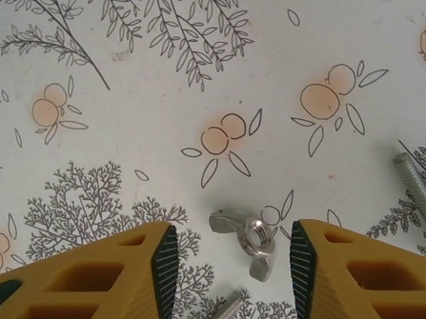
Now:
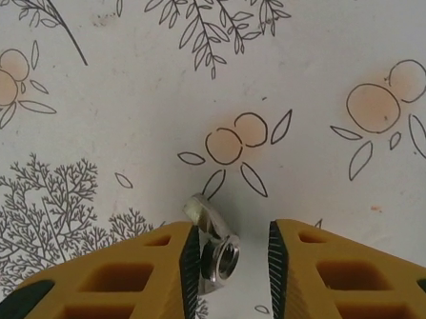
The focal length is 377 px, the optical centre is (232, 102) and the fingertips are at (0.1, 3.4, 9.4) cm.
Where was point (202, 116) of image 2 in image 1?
[197, 120]
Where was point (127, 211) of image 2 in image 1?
[145, 199]
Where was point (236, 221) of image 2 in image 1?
[230, 198]
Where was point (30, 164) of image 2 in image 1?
[69, 169]
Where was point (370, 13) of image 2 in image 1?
[309, 34]
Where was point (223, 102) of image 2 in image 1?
[211, 107]
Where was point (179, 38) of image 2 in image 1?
[176, 64]
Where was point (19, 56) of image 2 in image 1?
[59, 88]
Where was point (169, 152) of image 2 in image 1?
[174, 150]
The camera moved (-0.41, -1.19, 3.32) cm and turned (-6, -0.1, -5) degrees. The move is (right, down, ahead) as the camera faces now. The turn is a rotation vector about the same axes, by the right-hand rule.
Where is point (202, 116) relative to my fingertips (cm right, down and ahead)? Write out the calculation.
In image 1: (197, 120)
Lens distortion: small
Corrected for the turn = (197, 120) rotated by (6, 0.1, 5) degrees = (198, 77)
Shift in y = 77 − 116 = -39 px
Pixels from centre = 77 − 102 = -25 px
Depth = (focal length × move down − pixels from centre × move ahead) ÷ shift = (377 × (-1.19) − (-25) × 3.32) ÷ (-39) = (-448.63 − (-83)) ÷ (-39) = -365.63 ÷ (-39) = 9.4 cm
Right of the camera = (x − centre x) × depth ÷ focal length = (202 − 232) × 9.4 ÷ 377 = -0.7 cm
Down from the camera = (y − centre y) × depth ÷ focal length = (116 − 102) × 9.4 ÷ 377 = 0.3 cm
From the fingertips = (right, down, depth) − fingertips = (-0.7, 0.3, 9.4) − (0.1, 3.4, 9.4) = (-0.8, -3.1, 0.0) cm
Would the fingertips close on that exact spot? no
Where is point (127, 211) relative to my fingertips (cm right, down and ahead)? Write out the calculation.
In image 1: (145, 199)
Lens distortion: small
Corrected for the turn = (145, 199) rotated by (6, 0.1, 5) degrees = (141, 150)
Shift in y = 150 − 211 = -61 px
Pixels from centre = 150 − 102 = 48 px
Depth = (focal length × move down − pixels from centre × move ahead) ÷ shift = (377 × (-1.19) − 48 × 3.32) ÷ (-61) = (-448.63 − 159.36) ÷ (-61) = -607.99 ÷ (-61) = 10.0 cm
Right of the camera = (x − centre x) × depth ÷ focal length = (127 − 232) × 10.0 ÷ 377 = -2.8 cm
Down from the camera = (y − centre y) × depth ÷ focal length = (211 − 102) × 10.0 ÷ 377 = 2.9 cm
From the fingertips = (right, down, depth) − fingertips = (-2.8, 2.9, 10.0) − (0.1, 3.4, 9.4) = (-2.9, -0.5, 0.6) cm
Would the fingertips close on that exact spot? maybe
